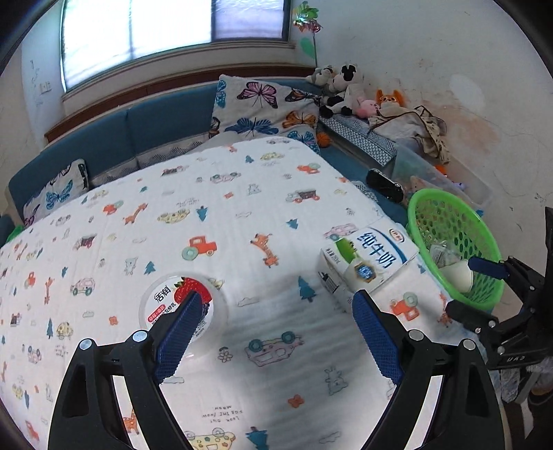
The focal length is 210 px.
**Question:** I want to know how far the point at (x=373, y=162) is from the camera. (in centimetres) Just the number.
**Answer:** 91.4

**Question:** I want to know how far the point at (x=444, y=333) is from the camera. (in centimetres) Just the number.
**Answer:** 17.5

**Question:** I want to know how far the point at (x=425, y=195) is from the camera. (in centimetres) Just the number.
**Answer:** 33.9

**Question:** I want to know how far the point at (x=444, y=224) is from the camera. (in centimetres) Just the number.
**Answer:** 38.7

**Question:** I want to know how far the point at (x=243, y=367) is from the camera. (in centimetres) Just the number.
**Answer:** 16.4

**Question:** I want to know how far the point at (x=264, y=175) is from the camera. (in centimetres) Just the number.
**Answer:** 36.0

